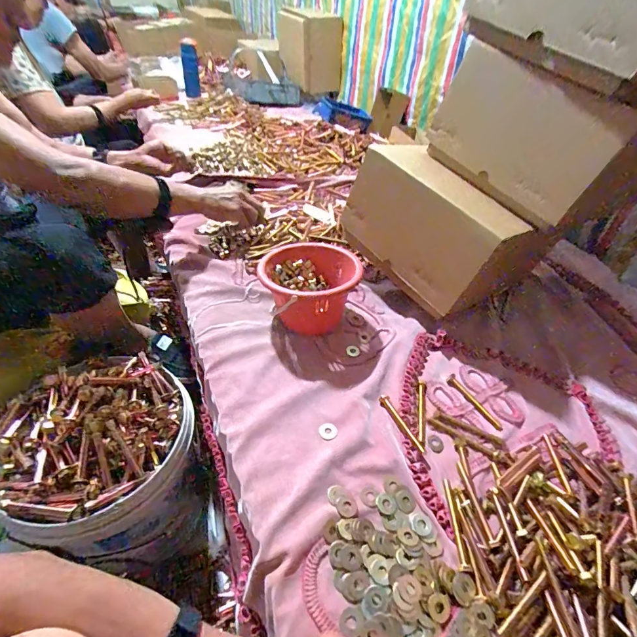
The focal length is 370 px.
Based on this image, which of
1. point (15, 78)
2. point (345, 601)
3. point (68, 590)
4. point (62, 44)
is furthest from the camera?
point (62, 44)

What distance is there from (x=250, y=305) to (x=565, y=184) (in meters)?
0.561

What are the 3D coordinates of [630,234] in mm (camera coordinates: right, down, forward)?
(754, -203, 882)

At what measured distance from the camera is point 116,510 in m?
0.540

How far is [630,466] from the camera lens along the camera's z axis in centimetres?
52.5

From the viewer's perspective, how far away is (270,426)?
52.4cm

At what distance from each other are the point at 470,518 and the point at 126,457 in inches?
19.82

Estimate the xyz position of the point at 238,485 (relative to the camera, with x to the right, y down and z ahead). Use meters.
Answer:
(-0.106, 0.220, 0.482)

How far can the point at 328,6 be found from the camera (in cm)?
197.6

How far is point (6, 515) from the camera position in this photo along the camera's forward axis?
51.1 cm

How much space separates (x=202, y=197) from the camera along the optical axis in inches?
29.43

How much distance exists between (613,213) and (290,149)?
38.50 inches

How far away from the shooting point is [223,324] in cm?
66.7

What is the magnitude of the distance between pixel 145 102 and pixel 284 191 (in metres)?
0.766

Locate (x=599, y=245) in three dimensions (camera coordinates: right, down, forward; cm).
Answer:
(71.4, -18.6, 92.9)

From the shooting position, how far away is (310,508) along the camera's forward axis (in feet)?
1.447

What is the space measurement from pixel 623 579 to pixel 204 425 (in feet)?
1.910

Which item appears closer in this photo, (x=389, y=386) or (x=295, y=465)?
(x=295, y=465)

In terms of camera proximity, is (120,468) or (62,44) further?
(62,44)

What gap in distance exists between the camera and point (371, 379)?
59.4cm

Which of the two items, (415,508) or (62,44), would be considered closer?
(415,508)

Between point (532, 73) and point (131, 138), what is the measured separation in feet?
4.527

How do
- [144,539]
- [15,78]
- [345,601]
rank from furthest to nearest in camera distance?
[15,78] → [144,539] → [345,601]
